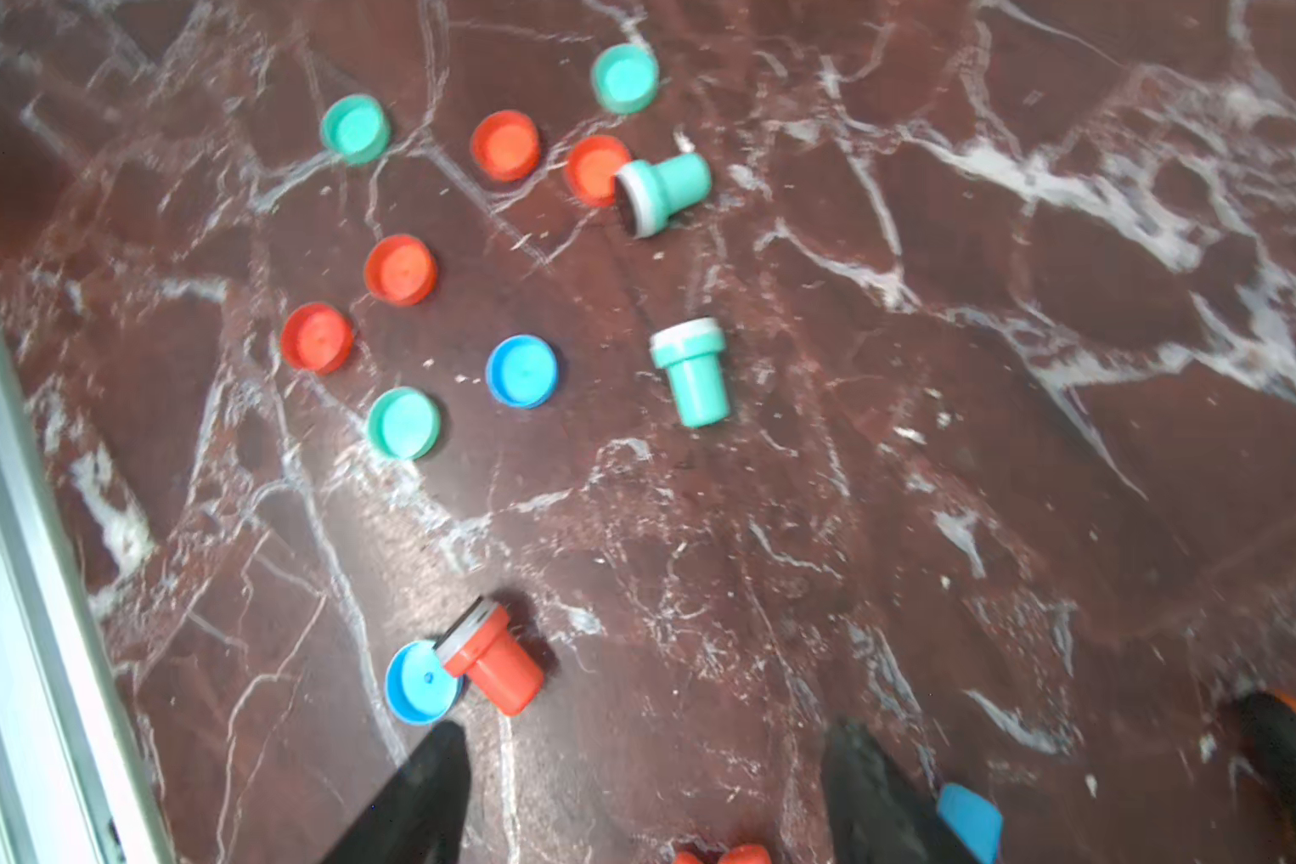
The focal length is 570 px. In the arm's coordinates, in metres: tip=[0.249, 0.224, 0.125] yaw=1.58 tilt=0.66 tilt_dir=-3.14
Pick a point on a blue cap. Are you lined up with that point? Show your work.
Blue cap: pixel (523, 369)
Where the gripper would land if lowered vertically: (645, 637)
Error right in the image ~ -0.050 m
Error up in the image ~ 0.095 m
Image right, in the arm's axes = (cos(yaw), sin(yaw)) = (cos(1.58), sin(1.58)) = (-0.009, 1.000)
Image up, in the arm's axes = (-sin(yaw), cos(yaw)) = (-1.000, -0.009)
Move = error right * image right + error up * image up = -0.050 * (-0.009, 1.000) + 0.095 * (-1.000, -0.009) = (-0.095, -0.051) m
Target = tip + move = (0.249, 0.224) + (-0.095, -0.051) = (0.154, 0.173) m
Distance to move = sqrt((-0.095)**2 + (-0.051)**2) = 0.108 m
Lined up (within 0.02 m)? 0.108 >= 0.02, so no
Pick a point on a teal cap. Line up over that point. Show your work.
Teal cap: pixel (404, 418)
Where the gripper would land if lowered vertically: (645, 637)
Error right in the image ~ -0.098 m
Error up in the image ~ 0.077 m
Image right, in the arm's axes = (cos(yaw), sin(yaw)) = (cos(1.58), sin(1.58)) = (-0.009, 1.000)
Image up, in the arm's axes = (-sin(yaw), cos(yaw)) = (-1.000, -0.009)
Move = error right * image right + error up * image up = -0.098 * (-0.009, 1.000) + 0.077 * (-1.000, -0.009) = (-0.076, -0.099) m
Target = tip + move = (0.249, 0.224) + (-0.076, -0.099) = (0.173, 0.125) m
Distance to move = sqrt((-0.076)**2 + (-0.099)**2) = 0.125 m
Already lined up (within 0.02 m)? 0.125 >= 0.02, so no
